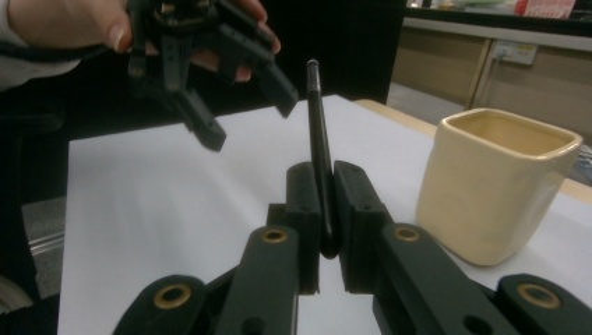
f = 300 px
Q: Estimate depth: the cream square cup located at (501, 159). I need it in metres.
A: about 0.208 metres
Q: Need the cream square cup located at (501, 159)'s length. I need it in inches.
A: about 5.3 inches
